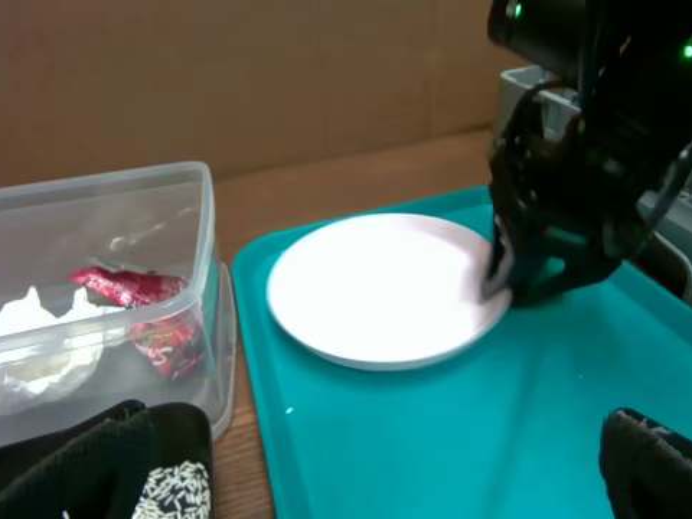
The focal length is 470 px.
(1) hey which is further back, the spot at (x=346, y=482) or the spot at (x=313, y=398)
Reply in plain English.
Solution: The spot at (x=313, y=398) is the farther one.
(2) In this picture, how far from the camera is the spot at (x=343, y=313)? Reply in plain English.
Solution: 36.0 centimetres, roughly.
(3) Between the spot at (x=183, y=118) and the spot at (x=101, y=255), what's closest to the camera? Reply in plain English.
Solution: The closer one is the spot at (x=101, y=255).
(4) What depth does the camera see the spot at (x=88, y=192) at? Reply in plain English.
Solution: About 36.3 centimetres from the camera.
